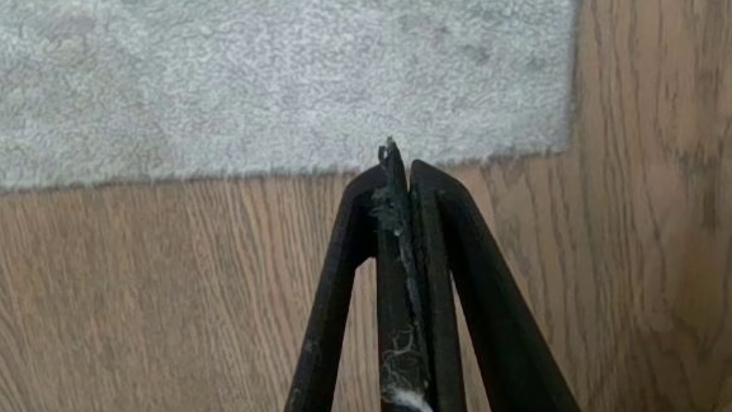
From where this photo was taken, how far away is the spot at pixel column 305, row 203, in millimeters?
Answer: About 508 millimeters
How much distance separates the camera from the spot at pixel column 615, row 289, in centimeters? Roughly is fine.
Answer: About 53 centimeters
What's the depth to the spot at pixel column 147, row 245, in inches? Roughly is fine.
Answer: About 20 inches
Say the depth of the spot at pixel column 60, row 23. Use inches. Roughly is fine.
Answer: About 18 inches
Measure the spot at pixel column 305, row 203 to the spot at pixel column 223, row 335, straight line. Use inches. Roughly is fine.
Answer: About 4 inches
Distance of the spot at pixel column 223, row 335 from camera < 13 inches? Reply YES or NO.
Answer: NO
